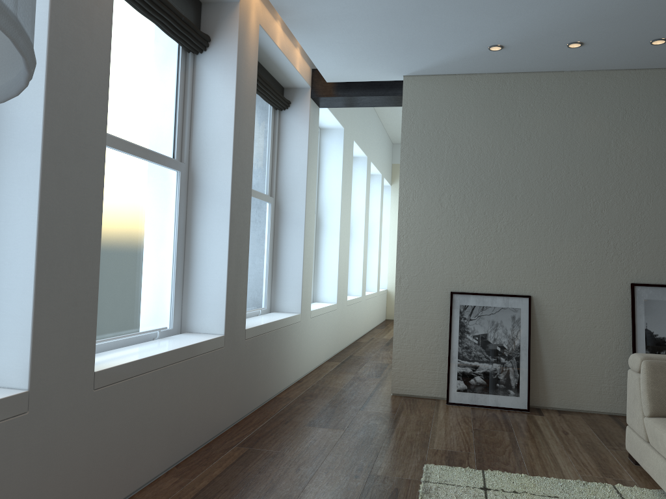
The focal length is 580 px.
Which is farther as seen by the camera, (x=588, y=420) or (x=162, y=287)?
(x=588, y=420)

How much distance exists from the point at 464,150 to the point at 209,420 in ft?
10.6

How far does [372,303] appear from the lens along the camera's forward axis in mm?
10740

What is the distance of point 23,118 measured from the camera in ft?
7.20

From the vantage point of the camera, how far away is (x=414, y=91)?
17.7 feet

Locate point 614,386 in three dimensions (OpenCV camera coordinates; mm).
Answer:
(2425, 1177, 4960)

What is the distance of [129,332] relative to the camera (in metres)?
3.41

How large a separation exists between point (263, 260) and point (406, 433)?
2.30 meters

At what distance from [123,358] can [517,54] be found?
12.7 feet

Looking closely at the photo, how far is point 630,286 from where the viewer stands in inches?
195

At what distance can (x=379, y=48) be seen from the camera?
4777mm

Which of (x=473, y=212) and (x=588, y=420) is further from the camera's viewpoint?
(x=473, y=212)

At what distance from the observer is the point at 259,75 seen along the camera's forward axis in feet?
16.5

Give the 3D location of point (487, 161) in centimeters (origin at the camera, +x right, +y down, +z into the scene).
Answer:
(141, -80, 525)

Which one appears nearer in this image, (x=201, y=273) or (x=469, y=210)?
(x=201, y=273)

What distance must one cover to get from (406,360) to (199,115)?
9.39ft

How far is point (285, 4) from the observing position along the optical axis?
4032mm

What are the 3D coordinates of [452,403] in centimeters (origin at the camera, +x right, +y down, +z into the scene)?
(105, 135, 506)

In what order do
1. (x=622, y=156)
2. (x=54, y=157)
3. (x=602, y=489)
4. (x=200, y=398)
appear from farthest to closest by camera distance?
(x=622, y=156) → (x=200, y=398) → (x=602, y=489) → (x=54, y=157)

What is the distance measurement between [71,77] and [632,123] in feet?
14.9

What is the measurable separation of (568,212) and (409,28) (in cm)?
214

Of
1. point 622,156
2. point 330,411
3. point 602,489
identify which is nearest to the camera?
point 602,489

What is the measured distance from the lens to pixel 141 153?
11.3ft
